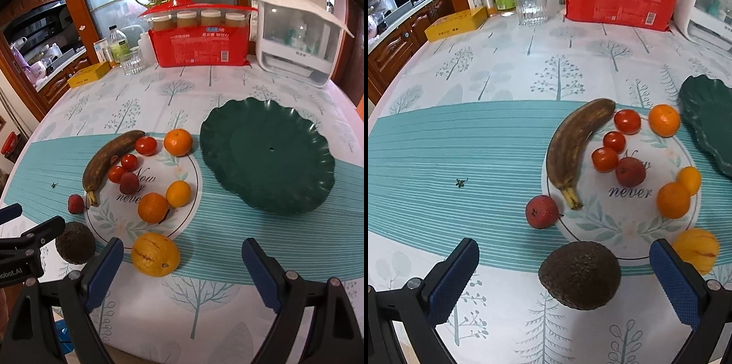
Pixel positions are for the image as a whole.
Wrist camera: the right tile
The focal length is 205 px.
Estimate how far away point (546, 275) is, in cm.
15.2
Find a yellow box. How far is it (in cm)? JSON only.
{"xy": [457, 24], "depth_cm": 38.8}
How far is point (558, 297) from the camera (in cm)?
14.3
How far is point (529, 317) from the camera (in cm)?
17.3
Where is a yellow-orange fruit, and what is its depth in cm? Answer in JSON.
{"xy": [698, 247], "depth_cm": 15.1}
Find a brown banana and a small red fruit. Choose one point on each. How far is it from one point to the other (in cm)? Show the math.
Brown banana: pixel (573, 143), depth ≈ 21.5 cm
Small red fruit: pixel (541, 212), depth ≈ 19.0 cm
Difference in the image plane ≈ 7.5 cm
Depth difference = 21.5 - 19.0 = 2.5 cm
Straight-line distance = √(difference in the image plane² + depth difference²) = √(7.5² + 2.5²) = 7.9 cm
